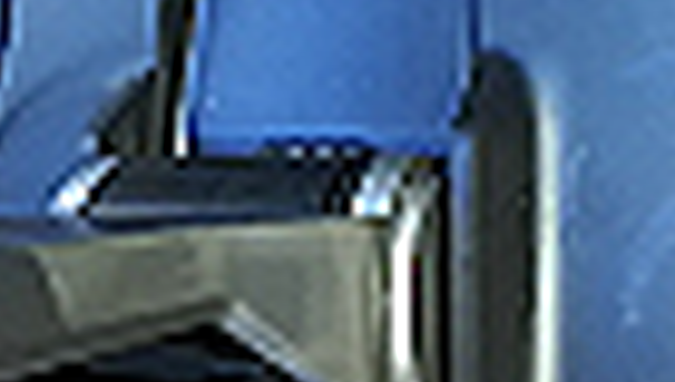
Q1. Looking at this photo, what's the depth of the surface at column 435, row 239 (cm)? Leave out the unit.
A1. 38.2

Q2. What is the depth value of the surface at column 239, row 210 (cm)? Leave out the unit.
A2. 37.4

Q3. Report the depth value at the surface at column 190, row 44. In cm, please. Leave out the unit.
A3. 53.3

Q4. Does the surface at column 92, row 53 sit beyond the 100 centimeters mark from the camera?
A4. nope

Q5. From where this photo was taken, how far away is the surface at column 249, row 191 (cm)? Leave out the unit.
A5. 38.2

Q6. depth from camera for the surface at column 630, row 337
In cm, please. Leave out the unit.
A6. 39.3

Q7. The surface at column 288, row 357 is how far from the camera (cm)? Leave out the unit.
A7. 31.0

